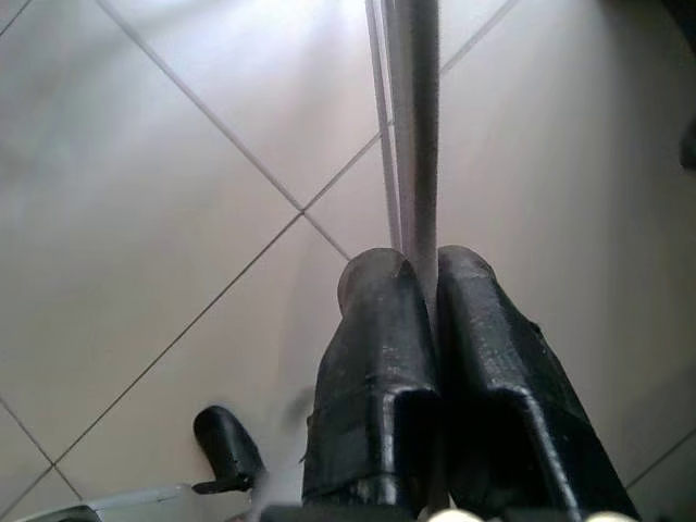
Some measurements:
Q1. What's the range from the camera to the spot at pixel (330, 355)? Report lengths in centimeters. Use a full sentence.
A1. The camera sees the spot at pixel (330, 355) at a depth of 6.7 cm.

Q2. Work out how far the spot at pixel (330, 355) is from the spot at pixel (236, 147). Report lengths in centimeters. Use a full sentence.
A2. The actual distance between the spot at pixel (330, 355) and the spot at pixel (236, 147) is close to 58.5 cm.

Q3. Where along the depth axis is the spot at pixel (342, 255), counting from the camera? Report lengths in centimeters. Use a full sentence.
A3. The range from the camera to the spot at pixel (342, 255) is 59.7 cm.

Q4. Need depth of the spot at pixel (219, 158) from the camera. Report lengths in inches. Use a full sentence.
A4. From the lens, the spot at pixel (219, 158) is about 23.9 in away.

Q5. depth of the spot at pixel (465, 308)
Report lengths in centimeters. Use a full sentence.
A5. The estimated depth of the spot at pixel (465, 308) from the camera is 6.7 cm.

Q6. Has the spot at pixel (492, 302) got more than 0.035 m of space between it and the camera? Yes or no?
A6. Yes.

